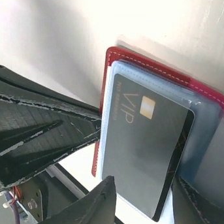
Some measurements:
How far away from the viewer does the grey credit card marked VIP at pixel (145,149) sit? Answer: 0.155 meters.
